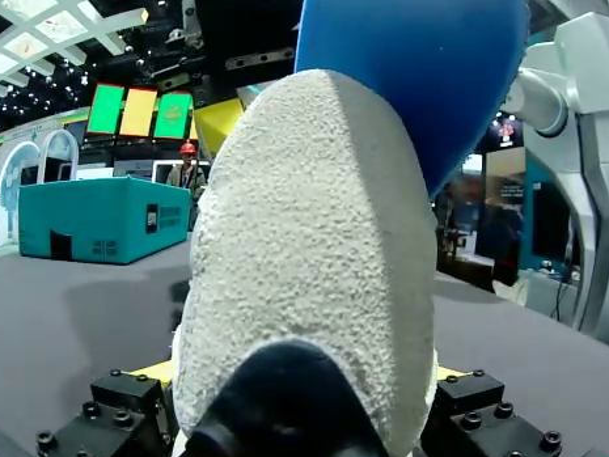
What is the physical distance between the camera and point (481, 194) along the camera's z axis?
145.72 inches

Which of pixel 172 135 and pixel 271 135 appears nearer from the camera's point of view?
pixel 271 135

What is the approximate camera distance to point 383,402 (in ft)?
0.145

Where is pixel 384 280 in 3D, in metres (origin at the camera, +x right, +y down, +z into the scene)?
(0.015, 0.010, 0.051)

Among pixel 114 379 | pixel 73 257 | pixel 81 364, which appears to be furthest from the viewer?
pixel 73 257

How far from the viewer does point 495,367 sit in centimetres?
15.5

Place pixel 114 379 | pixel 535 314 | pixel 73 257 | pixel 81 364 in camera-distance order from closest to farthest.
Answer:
pixel 114 379, pixel 81 364, pixel 535 314, pixel 73 257

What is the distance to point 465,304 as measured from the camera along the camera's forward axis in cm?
32.6

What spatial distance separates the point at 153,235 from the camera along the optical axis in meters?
0.487

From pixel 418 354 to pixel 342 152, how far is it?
46 millimetres

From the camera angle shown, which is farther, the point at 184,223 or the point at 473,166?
the point at 473,166

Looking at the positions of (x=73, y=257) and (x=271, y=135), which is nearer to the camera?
(x=271, y=135)

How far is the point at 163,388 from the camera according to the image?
0.066m

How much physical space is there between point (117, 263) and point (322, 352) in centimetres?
45.3

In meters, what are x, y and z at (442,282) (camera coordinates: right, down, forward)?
(0.258, 0.095, 0.467)

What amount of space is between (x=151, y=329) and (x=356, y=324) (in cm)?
20.0

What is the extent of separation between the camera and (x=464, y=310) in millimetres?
298

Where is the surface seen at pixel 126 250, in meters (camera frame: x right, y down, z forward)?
(-0.285, 0.027, 0.377)

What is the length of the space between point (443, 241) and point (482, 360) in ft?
9.477

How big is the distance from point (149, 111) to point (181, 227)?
17.924 ft

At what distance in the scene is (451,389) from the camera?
6.1 centimetres

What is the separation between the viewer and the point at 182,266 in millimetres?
415
